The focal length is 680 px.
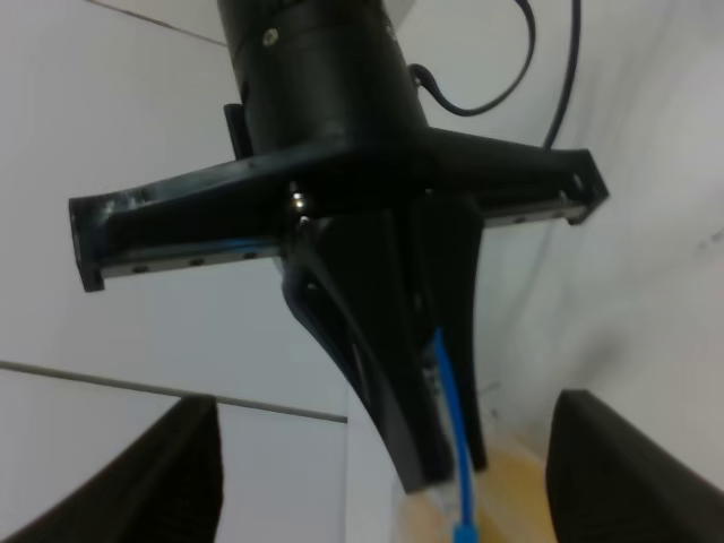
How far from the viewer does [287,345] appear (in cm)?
61.4

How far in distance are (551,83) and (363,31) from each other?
10.12 inches

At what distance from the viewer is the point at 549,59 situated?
17.40 inches

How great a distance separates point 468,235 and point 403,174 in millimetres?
26

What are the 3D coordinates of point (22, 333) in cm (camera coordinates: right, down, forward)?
(-26.6, 4.4, 53.2)

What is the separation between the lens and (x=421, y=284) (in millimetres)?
190

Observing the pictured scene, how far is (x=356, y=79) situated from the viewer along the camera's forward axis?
20.1cm

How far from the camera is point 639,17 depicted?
37.5 cm

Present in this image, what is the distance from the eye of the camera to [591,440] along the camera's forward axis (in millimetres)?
103

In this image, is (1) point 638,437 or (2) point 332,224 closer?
(1) point 638,437

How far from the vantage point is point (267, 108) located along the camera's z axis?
0.691 feet

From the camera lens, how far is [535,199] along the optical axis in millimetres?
231

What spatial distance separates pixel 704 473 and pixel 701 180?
0.127 metres

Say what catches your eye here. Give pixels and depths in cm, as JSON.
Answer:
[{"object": "strip", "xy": [460, 439], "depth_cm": 18.0}]

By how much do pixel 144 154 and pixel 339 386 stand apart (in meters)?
0.299

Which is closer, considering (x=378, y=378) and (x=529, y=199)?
(x=378, y=378)

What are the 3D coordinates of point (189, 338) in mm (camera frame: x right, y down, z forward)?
(-150, 53, 577)

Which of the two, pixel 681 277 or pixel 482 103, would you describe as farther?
pixel 482 103
